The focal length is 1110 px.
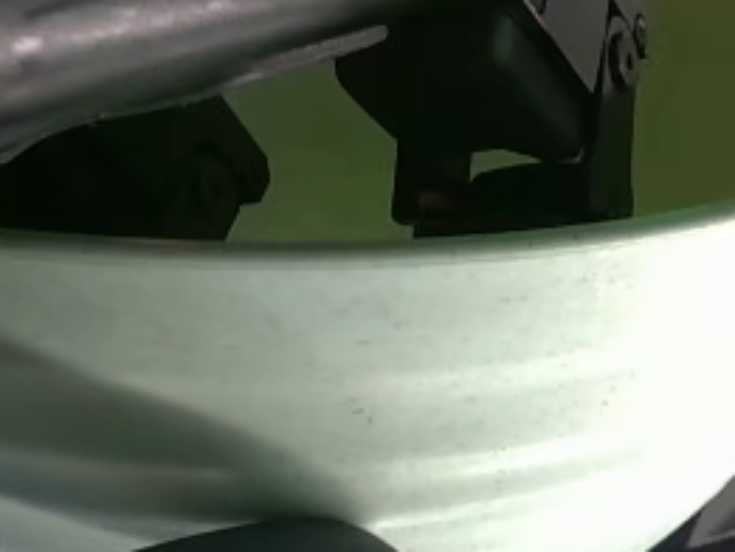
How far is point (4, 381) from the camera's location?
9.4 centimetres

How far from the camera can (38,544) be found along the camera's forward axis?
11.2 centimetres

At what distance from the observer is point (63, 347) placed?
0.295ft

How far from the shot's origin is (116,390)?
0.093m

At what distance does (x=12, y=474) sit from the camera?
0.104 meters
